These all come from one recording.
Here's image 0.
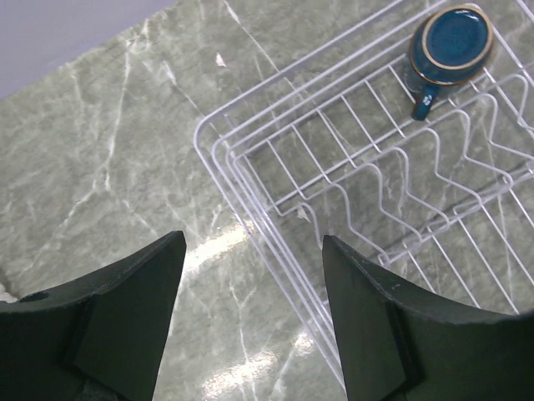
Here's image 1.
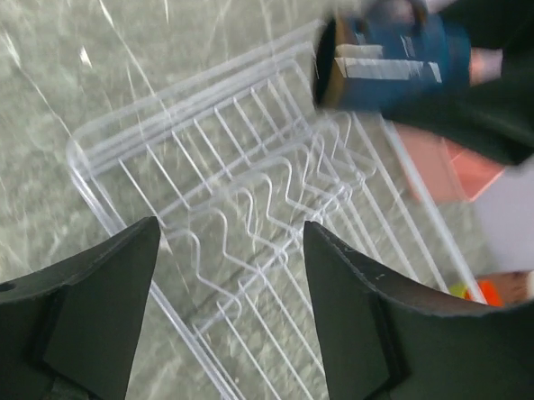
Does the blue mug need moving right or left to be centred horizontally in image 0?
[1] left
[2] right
[1]

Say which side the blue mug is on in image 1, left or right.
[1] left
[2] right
[2]

